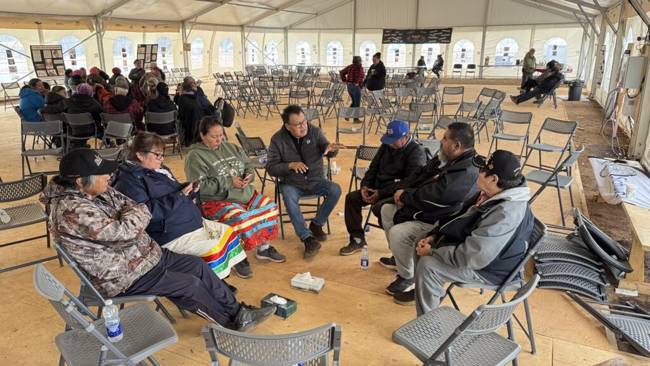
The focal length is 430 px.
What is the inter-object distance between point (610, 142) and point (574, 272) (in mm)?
6302

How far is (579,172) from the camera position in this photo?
625 cm

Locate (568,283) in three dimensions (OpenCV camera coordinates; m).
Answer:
(1.78, 0.73, 3.14)

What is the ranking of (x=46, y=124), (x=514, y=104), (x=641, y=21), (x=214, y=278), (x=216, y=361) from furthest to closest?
1. (x=514, y=104)
2. (x=641, y=21)
3. (x=46, y=124)
4. (x=214, y=278)
5. (x=216, y=361)

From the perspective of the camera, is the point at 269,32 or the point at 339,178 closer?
the point at 339,178

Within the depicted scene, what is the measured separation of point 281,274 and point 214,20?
56.5 feet

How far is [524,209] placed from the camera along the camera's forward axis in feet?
7.66

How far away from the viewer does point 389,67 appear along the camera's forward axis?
2286 centimetres

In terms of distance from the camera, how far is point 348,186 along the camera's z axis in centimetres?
553

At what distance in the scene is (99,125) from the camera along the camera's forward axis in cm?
686

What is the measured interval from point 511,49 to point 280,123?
14762 millimetres

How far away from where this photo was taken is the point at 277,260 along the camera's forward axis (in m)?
3.68

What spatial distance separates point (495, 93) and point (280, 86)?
622 centimetres

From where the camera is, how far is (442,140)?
320cm

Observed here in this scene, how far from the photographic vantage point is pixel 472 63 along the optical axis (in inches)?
812

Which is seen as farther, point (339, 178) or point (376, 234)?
point (339, 178)

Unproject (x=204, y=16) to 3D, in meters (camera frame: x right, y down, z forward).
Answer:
(-4.89, -6.72, 17.44)

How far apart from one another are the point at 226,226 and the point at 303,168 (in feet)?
3.10

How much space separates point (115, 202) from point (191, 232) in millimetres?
614

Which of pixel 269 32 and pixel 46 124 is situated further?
pixel 269 32

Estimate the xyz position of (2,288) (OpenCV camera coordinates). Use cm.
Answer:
(-250, 82, 334)

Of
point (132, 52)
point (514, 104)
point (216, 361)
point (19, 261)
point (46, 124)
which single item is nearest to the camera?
point (216, 361)

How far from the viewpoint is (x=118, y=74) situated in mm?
10047
